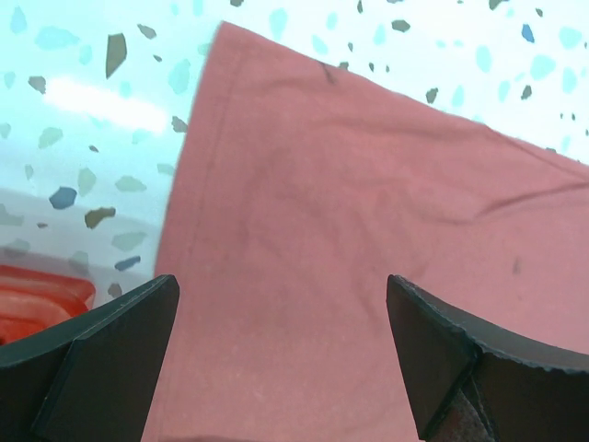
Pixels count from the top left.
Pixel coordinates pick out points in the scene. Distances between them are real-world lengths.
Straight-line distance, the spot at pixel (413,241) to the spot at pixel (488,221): 6.6 centimetres.
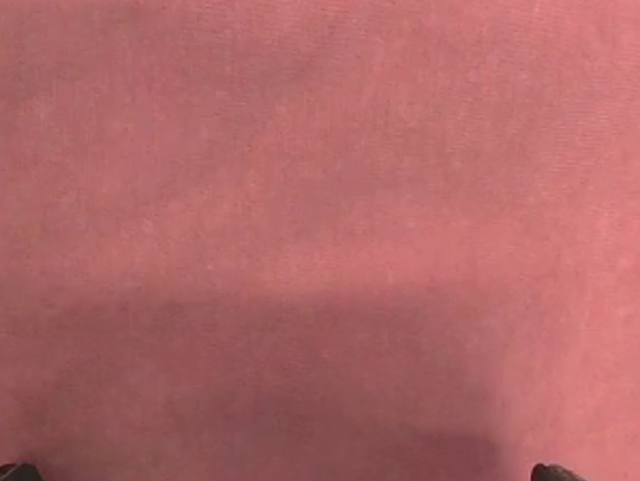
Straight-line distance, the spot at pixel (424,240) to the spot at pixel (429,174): 1.2 centimetres.
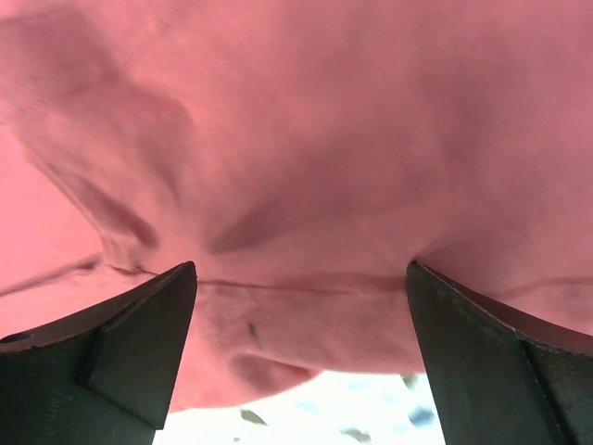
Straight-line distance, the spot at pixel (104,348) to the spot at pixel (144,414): 3.2 centimetres.
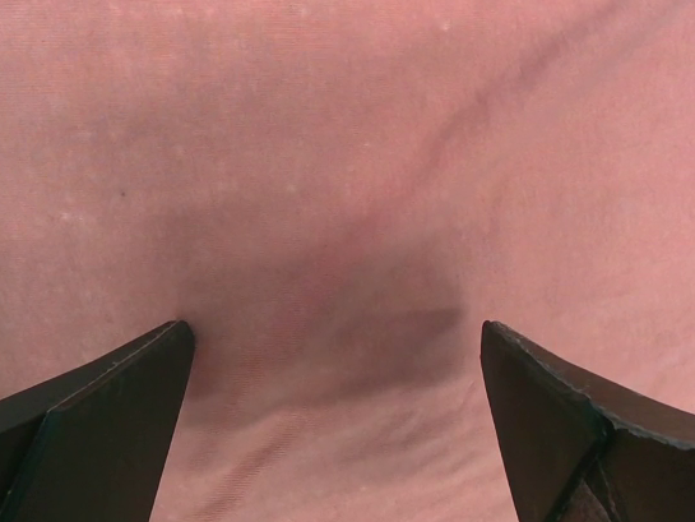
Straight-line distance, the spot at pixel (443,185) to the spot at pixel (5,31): 12.1 centimetres.
